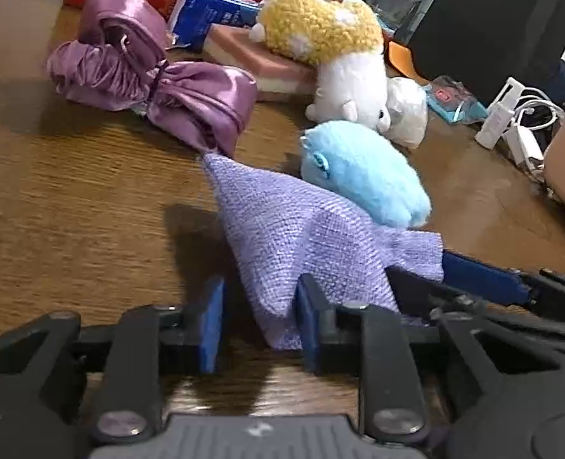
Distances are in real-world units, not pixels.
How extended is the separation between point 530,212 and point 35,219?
46.2 cm

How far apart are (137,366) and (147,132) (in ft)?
0.62

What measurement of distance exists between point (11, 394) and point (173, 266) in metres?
0.12

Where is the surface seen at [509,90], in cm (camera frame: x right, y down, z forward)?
(29.8, -17.2, 54.7)

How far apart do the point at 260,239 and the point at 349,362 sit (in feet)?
0.21

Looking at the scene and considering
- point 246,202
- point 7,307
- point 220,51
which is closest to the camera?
point 7,307

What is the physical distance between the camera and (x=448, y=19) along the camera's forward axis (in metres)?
0.73

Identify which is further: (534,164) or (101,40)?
(534,164)

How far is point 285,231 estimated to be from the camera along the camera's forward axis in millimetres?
159

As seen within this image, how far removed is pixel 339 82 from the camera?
1.099 ft

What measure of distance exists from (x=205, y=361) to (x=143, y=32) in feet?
0.56

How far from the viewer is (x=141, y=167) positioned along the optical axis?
0.22 m

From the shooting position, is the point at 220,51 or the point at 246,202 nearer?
the point at 246,202

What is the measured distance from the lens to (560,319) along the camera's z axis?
210mm

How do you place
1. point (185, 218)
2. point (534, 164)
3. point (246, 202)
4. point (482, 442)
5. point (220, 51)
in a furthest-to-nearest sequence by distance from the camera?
point (534, 164), point (220, 51), point (185, 218), point (246, 202), point (482, 442)

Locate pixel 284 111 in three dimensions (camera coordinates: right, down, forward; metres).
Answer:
(0.002, -0.090, 0.356)

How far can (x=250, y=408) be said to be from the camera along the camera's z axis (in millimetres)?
150

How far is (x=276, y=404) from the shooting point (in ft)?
0.51

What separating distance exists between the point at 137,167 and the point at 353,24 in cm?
21.1

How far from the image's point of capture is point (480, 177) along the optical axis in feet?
1.51

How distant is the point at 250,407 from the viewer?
0.491 feet

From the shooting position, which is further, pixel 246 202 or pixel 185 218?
pixel 185 218

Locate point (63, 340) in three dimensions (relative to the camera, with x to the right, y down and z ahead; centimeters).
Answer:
(-4.4, 2.4, 8.8)
